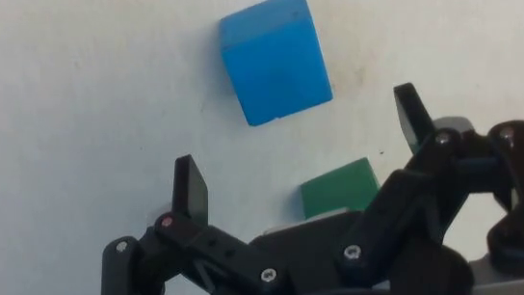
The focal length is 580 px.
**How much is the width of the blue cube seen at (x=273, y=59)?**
4.9 centimeters.

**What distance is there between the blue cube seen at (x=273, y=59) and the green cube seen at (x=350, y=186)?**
11.8 centimeters.

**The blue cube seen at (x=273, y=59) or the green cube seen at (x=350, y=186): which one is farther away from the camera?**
The green cube.

